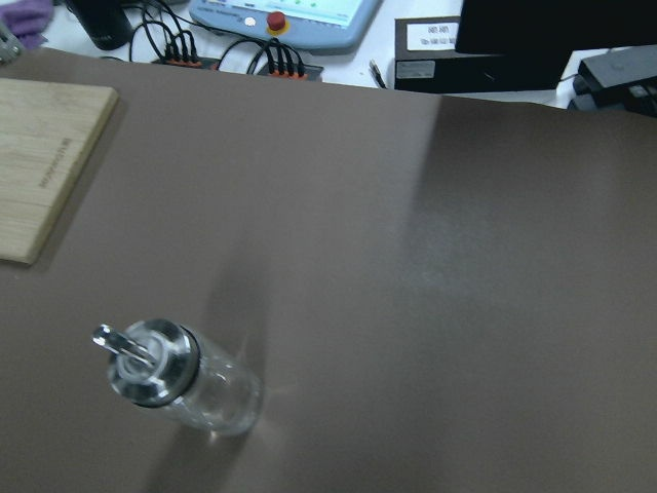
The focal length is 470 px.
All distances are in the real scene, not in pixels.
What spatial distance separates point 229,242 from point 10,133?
0.932 ft

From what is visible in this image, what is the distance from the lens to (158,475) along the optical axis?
0.389m

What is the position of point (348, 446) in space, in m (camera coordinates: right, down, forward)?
(0.015, 0.166, 0.391)

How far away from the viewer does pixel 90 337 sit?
432 millimetres

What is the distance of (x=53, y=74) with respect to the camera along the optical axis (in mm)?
542

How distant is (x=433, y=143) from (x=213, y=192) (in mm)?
231

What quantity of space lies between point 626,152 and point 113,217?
0.518 meters

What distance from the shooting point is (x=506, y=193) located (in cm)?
46.4

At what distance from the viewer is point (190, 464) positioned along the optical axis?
391mm

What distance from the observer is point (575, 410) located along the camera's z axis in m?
0.393

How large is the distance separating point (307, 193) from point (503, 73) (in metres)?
0.266

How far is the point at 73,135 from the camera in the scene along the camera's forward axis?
51.1cm

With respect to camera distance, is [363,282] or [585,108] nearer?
[363,282]

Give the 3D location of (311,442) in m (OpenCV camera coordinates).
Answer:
(-0.015, 0.163, 0.393)

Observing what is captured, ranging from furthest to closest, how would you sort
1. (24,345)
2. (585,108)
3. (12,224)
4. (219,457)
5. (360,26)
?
(360,26), (585,108), (12,224), (24,345), (219,457)

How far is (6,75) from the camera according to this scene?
541mm

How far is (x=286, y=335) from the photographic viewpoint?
1.394 ft

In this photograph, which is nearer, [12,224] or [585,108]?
[12,224]

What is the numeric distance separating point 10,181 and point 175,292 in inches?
8.84

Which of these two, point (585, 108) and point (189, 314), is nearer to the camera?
point (189, 314)

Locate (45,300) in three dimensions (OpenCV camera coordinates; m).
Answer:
(-0.267, 0.052, 0.446)

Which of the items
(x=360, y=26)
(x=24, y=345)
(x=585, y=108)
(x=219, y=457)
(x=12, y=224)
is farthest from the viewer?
(x=360, y=26)

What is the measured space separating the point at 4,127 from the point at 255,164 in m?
0.285
